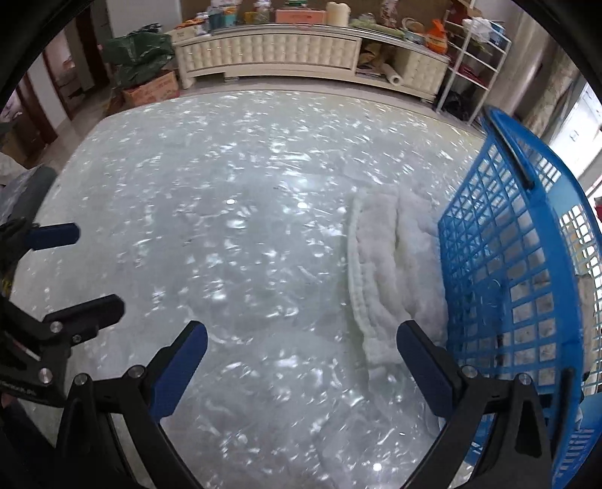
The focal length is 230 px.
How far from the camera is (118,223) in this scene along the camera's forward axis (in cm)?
14.9

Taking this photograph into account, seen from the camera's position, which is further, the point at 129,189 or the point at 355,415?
the point at 129,189

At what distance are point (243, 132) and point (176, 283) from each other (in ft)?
0.52

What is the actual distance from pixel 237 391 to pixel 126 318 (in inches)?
3.51

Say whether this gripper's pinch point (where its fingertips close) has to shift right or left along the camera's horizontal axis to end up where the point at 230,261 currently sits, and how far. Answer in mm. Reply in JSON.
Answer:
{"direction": "left", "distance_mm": 46}

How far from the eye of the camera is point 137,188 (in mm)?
166

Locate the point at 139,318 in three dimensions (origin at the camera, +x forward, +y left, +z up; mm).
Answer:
(119, 105, -40)

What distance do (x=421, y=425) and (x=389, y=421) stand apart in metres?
0.02

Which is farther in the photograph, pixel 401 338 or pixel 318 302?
pixel 318 302

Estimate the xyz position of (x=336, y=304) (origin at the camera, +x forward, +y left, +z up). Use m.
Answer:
(0.132, -0.020, -0.028)

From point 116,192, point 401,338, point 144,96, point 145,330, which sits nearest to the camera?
point 401,338

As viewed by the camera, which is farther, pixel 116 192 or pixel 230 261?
pixel 116 192

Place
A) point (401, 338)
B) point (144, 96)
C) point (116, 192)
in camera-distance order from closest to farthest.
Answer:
point (401, 338)
point (116, 192)
point (144, 96)

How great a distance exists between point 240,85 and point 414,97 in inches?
44.36

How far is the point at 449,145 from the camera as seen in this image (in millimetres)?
223

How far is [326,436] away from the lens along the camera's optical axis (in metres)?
0.10

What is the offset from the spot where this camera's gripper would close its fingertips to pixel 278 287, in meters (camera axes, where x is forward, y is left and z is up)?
(0.006, 0.015, 0.018)

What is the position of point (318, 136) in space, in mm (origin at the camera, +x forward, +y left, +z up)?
(202, -15, 116)

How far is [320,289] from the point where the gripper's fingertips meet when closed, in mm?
21

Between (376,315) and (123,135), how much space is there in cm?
35.3

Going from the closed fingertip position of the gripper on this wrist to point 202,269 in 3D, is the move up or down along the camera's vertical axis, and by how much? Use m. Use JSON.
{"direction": "up", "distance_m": 0.028}

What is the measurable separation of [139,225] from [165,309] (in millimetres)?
76

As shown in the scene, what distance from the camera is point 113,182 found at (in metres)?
0.17

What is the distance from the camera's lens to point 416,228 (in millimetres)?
157

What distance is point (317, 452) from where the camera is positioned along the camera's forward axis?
93 millimetres

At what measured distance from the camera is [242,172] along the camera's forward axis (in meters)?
0.17

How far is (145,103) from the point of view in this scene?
0.90 meters
